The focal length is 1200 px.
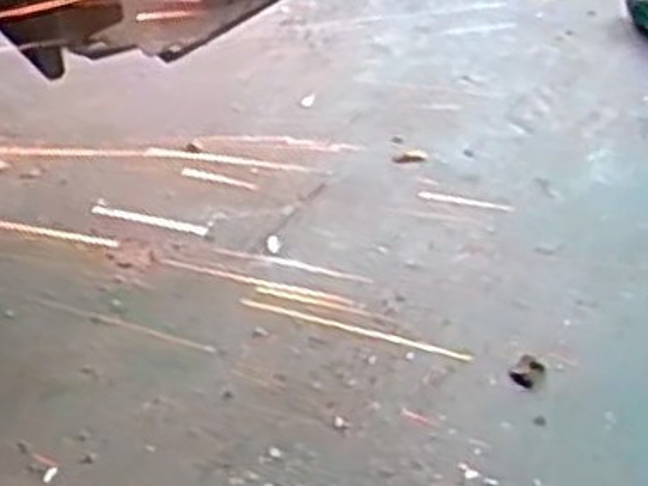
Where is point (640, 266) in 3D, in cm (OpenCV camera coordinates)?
(26.0, 2.0, 98.3)

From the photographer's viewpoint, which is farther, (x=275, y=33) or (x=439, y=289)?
(x=275, y=33)

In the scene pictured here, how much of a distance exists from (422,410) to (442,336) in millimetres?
74

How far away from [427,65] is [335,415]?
0.496 metres

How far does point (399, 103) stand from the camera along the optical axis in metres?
1.190

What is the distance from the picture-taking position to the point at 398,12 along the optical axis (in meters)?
1.352

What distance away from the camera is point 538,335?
92.5cm

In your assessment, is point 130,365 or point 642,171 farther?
point 642,171

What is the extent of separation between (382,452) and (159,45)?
32.8 cm

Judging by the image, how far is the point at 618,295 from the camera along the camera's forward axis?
37.70 inches

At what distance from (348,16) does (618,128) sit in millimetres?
354

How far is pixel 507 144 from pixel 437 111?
3.47 inches

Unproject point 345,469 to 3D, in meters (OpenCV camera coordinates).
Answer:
(0.015, 0.159, 0.834)

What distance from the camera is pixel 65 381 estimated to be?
35.88 inches

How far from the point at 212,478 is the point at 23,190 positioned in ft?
1.278

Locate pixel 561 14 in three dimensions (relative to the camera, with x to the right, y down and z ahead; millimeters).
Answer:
(260, -250, 1312)

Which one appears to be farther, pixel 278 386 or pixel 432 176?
pixel 432 176

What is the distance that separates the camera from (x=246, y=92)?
1232 mm

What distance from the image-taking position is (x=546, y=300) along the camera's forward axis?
3.143 feet

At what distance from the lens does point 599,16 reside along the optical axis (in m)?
1.310

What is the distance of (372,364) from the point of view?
0.919 m

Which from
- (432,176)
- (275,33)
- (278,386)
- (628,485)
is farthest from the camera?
(275,33)

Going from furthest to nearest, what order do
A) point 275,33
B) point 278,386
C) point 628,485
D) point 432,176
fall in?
point 275,33 > point 432,176 > point 278,386 > point 628,485
